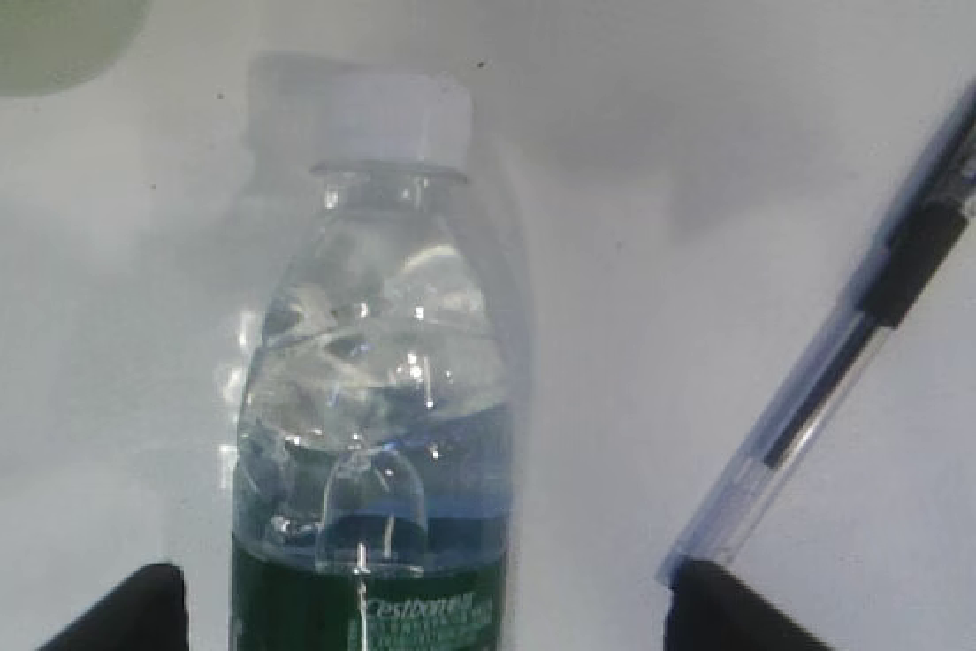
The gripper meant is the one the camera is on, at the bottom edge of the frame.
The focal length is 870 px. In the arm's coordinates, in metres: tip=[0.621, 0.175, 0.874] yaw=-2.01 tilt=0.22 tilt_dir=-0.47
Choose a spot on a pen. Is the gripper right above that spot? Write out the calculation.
Pen: pixel (835, 372)
Where the gripper would land: (422, 529)
Offset right in the picture ≈ 0.102 m
Offset up in the picture ≈ 0.023 m
Picture right, in the arm's axes = (cos(yaw), sin(yaw)) = (cos(-2.01), sin(-2.01)) = (-0.425, -0.905)
Picture up, in the arm's axes = (-sin(yaw), cos(yaw)) = (0.905, -0.425)
Move = offset right × picture right + offset up × picture up = 0.102 × (-0.425, -0.905) + 0.023 × (0.905, -0.425) = (-0.023, -0.102) m
Target = tip + move = (0.621, 0.175) + (-0.023, -0.102) = (0.598, 0.073) m
Distance to move = √((-0.023)² + (-0.102)²) = 0.105 m
Lined up (within 0.02 m)? 0.105 ≥ 0.02, so no
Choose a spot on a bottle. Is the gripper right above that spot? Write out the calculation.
Bottle: pixel (372, 533)
Where the gripper would land: (422, 529)
Offset right in the picture ≈ -0.010 m
Offset up in the picture ≈ 0.000 m
Picture right, in the arm's axes = (cos(yaw), sin(yaw)) = (cos(-2.01), sin(-2.01)) = (-0.425, -0.905)
Picture up, in the arm's axes = (-sin(yaw), cos(yaw)) = (0.905, -0.425)
Move = offset right × picture right + offset up × picture up = -0.010 × (-0.425, -0.905) + 0.000 × (0.905, -0.425) = (0.004, 0.009) m
Target = tip + move = (0.621, 0.175) + (0.004, 0.009) = (0.625, 0.184) m
Distance to move = √(0.004² + 0.009²) = 0.010 m
Lined up (within 0.02 m)? 0.010 < 0.02, so yes
